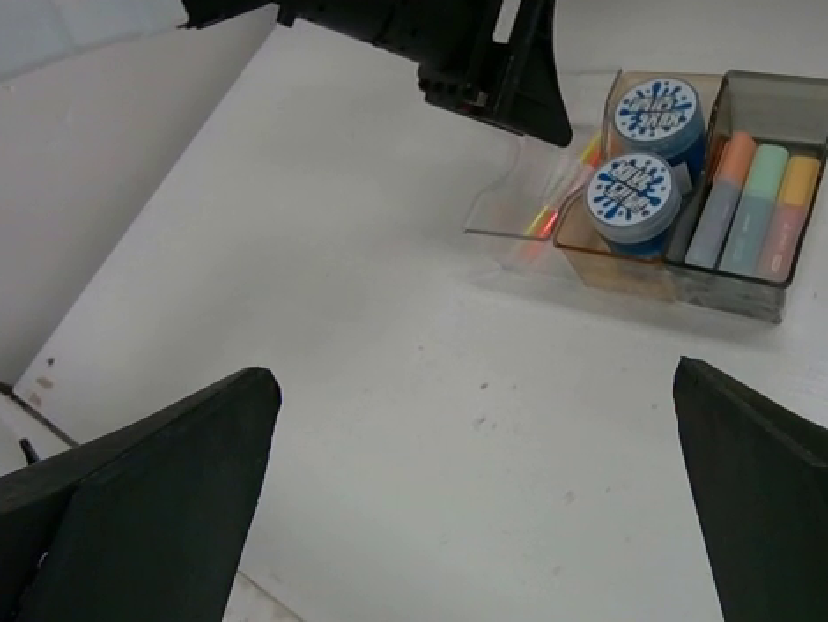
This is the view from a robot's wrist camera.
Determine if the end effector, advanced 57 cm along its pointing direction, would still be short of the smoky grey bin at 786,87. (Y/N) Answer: N
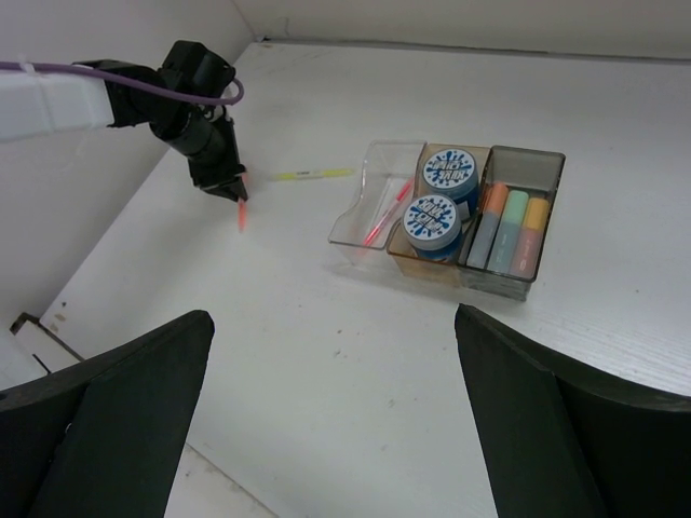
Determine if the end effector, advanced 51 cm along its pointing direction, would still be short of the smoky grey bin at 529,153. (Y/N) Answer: N
